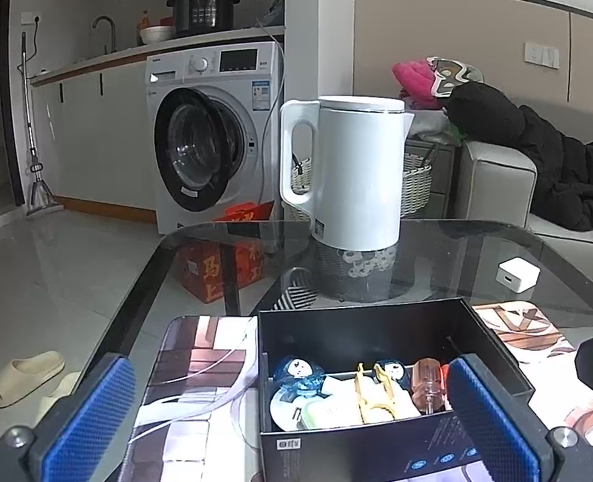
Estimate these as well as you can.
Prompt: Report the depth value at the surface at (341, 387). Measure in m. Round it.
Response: 0.25m

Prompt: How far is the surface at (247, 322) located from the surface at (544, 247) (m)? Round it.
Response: 0.54m

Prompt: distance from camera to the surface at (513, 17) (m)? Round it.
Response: 1.23m

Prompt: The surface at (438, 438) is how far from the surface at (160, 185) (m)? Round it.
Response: 1.52m

